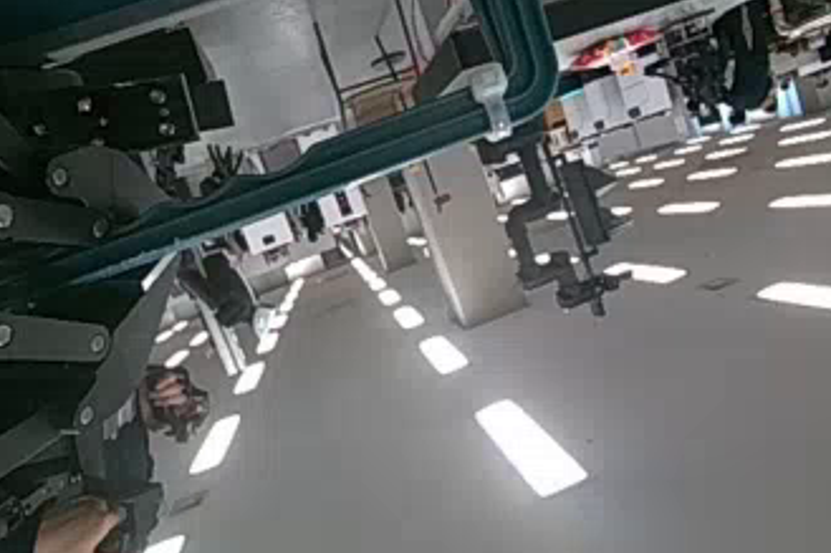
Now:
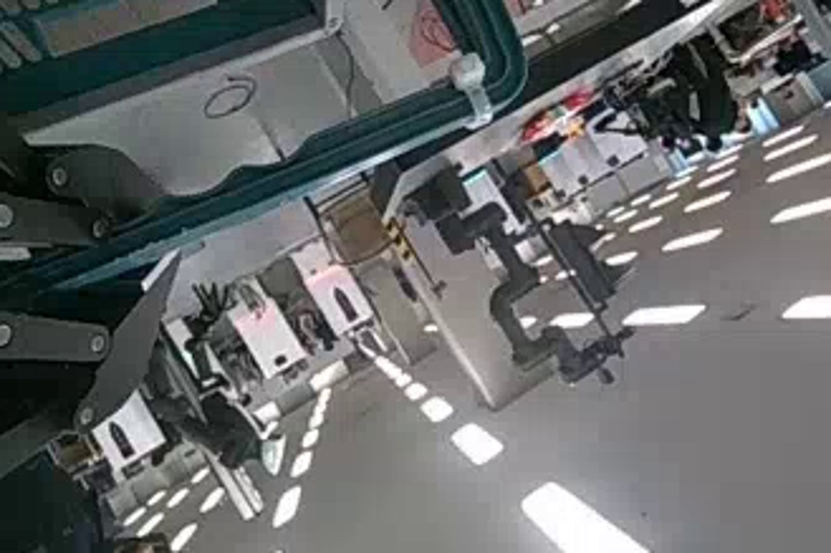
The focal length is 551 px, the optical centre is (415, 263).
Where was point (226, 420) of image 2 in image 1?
[226, 281]
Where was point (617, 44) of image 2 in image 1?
out of view
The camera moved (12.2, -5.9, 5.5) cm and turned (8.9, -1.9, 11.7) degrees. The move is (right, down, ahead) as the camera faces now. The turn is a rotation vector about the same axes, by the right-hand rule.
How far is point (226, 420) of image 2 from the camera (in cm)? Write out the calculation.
Match in image 1: (226, 281)
Lens distortion: small
With the camera's turn undone = (226, 281) rotated by (-8.9, 1.9, -11.7) degrees = (259, 404)
Shift in x = 259 - 226 = 33 px
Pixels from centre = 259 - 415 = -156 px
Depth = (focal length × move right - pixels from centre × move ahead) / shift = (551 × 12.2 - (-156) × 5.5) / 33 = (6722.2 - (-858)) / 33 = 7580.2 / 33 = 229.7 cm
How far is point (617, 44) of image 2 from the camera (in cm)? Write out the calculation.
Match in image 1: out of view, so can't triangulate
Estimated depth ≈ 152.4 cm
